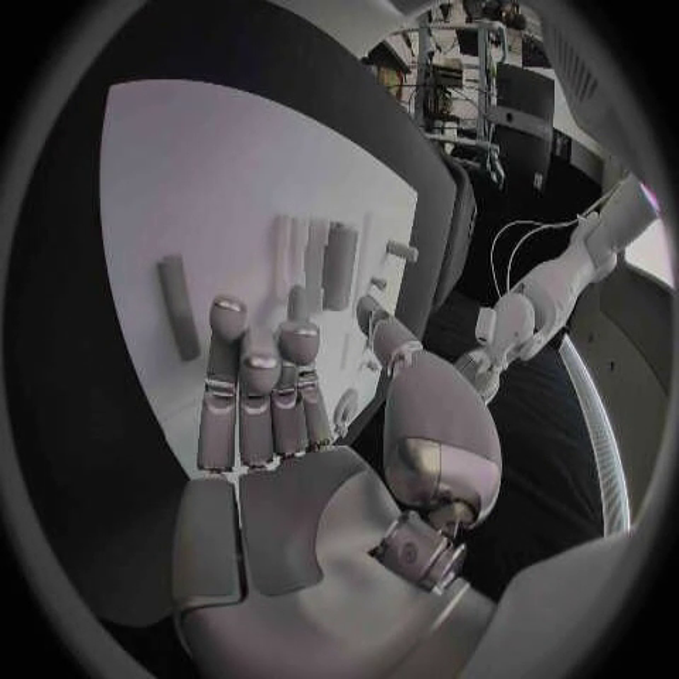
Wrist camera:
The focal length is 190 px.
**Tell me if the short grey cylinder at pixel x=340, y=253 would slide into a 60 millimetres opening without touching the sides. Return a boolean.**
True

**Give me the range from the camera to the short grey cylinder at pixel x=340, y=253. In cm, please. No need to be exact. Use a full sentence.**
In camera coordinates, the short grey cylinder at pixel x=340, y=253 has a depth of 15 centimetres.

